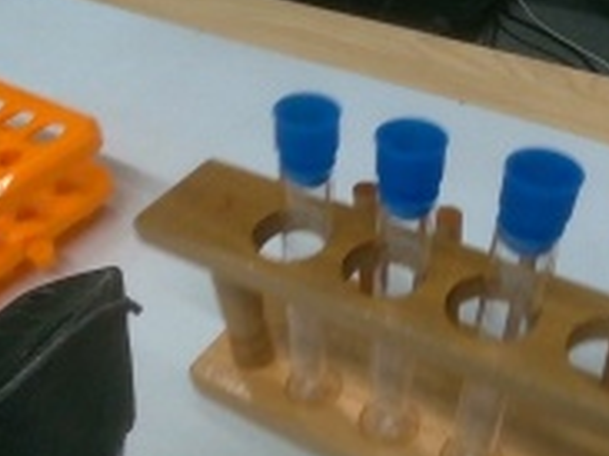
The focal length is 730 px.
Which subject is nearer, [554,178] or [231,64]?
[554,178]

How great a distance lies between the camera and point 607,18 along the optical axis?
1774mm

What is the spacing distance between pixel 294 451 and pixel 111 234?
0.15 metres

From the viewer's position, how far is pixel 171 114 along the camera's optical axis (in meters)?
0.42

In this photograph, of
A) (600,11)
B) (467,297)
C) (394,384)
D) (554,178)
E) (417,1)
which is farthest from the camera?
(600,11)

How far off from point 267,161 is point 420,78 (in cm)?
14.1

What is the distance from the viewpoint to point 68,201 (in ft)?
1.12

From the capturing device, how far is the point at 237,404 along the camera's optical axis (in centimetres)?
25.5

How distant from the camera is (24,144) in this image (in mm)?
325

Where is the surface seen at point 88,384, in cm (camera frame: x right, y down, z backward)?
(-2.3, 1.7, -7.9)

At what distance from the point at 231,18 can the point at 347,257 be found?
41.0cm

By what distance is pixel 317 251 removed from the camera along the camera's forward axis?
0.635 ft

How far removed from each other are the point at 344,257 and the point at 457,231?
0.04 m

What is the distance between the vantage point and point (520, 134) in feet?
1.21

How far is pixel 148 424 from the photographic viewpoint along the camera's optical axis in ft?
0.86

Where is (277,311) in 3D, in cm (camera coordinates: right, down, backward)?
(-0.9, 3.2, -27.3)

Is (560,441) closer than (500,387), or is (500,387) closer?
(500,387)

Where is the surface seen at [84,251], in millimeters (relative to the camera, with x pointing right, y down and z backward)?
(-99, 11, -342)

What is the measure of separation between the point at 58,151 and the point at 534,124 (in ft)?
0.76

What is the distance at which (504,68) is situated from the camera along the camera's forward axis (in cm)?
46.0

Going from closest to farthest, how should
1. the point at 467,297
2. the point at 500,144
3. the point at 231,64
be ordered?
the point at 467,297 < the point at 500,144 < the point at 231,64

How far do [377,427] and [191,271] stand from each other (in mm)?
126

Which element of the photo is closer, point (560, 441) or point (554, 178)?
point (554, 178)
